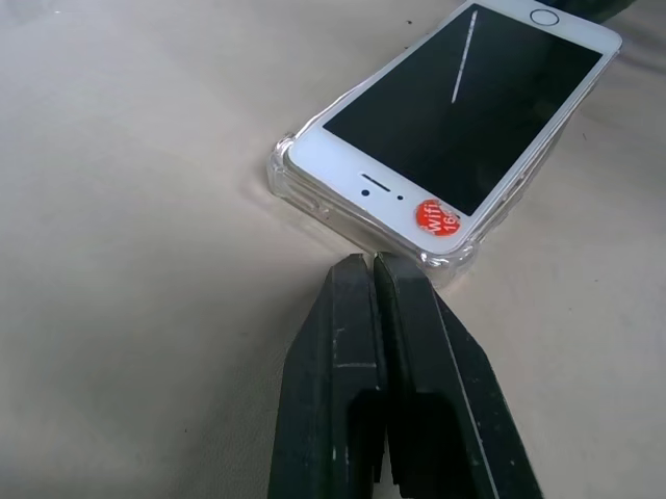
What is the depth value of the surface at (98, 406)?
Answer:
8.6 cm
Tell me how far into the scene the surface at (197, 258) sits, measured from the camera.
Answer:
10.8 cm
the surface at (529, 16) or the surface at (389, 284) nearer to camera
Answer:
the surface at (389, 284)
